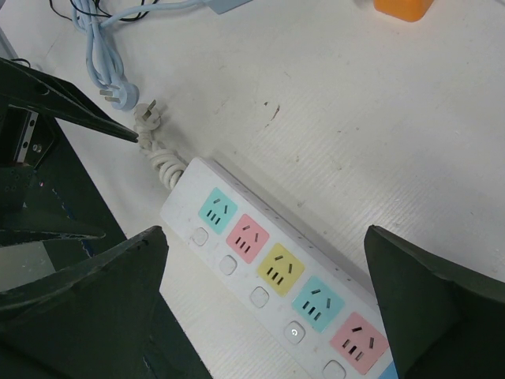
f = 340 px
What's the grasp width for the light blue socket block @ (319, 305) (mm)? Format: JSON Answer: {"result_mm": 33}
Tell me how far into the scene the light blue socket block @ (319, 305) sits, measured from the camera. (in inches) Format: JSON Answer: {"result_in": 10.7}
